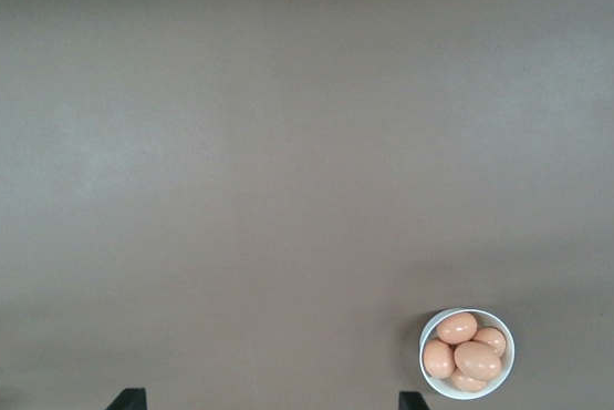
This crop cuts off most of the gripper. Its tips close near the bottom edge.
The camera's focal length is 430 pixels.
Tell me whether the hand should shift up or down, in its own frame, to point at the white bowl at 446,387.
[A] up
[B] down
B
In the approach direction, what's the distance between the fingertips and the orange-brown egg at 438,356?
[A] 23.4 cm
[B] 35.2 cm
B
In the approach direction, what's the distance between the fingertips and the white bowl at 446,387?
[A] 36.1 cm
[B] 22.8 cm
A
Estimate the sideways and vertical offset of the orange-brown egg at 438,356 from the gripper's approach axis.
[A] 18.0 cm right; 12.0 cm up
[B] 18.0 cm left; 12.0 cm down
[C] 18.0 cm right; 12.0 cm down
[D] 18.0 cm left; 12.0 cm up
C
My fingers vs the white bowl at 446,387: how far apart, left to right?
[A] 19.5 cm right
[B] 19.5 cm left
A
